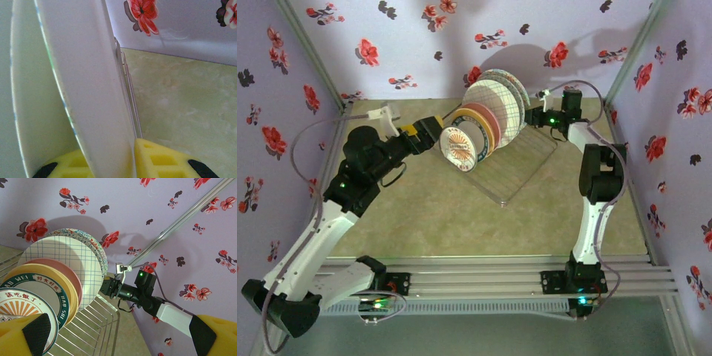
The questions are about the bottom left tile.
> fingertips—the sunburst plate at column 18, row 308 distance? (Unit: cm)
It's 32.0 centimetres.
